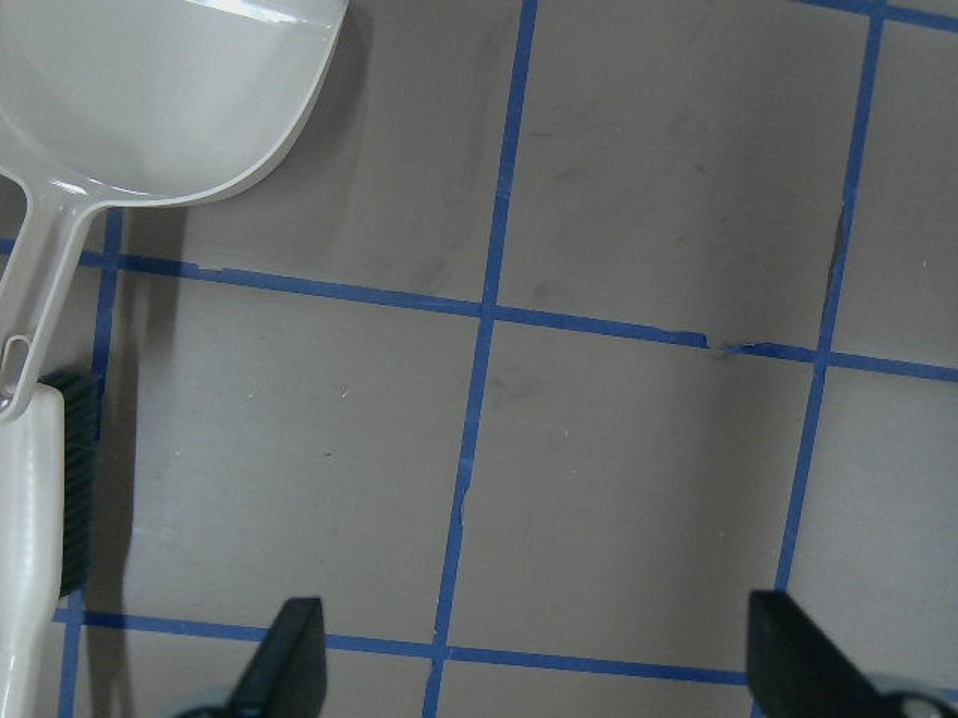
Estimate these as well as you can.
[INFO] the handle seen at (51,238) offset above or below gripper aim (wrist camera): up 0.103 m
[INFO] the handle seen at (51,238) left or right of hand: left
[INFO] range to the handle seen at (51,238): 0.374 m
